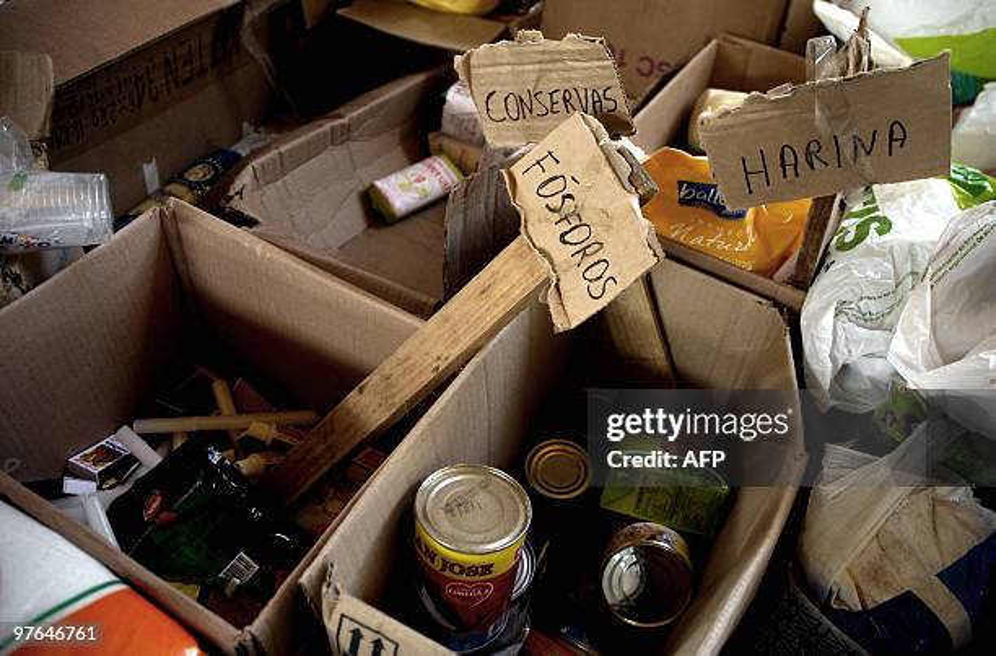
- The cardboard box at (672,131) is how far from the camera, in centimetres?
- approx. 127.8 centimetres
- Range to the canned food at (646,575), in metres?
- approx. 0.920 metres
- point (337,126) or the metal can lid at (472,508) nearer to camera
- the metal can lid at (472,508)
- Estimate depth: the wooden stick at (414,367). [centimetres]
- approx. 90.7 centimetres
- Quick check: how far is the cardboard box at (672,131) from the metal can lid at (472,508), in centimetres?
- approx. 59.9 centimetres
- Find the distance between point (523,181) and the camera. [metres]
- approx. 0.835 metres
